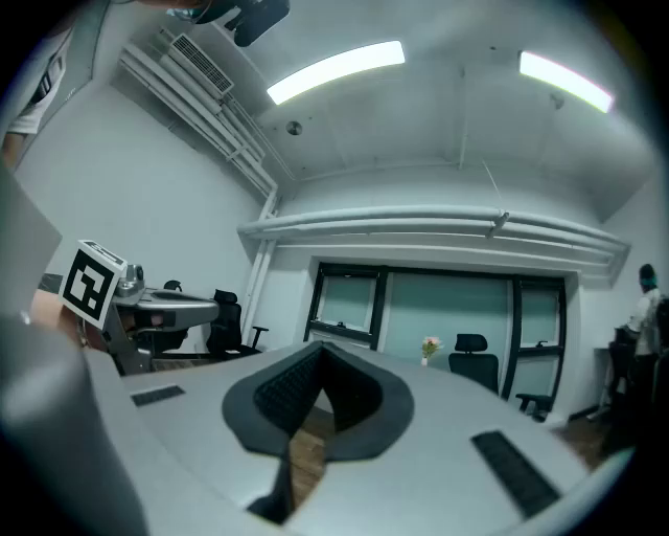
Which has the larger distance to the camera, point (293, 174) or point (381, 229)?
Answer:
Point (293, 174).
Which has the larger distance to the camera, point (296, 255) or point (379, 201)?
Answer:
Point (296, 255).
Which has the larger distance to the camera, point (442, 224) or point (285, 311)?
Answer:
Point (285, 311).
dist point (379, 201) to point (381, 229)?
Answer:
52cm.
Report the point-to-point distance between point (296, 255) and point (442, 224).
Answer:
180cm.
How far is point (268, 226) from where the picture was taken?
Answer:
186cm.
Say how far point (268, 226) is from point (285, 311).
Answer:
110cm.
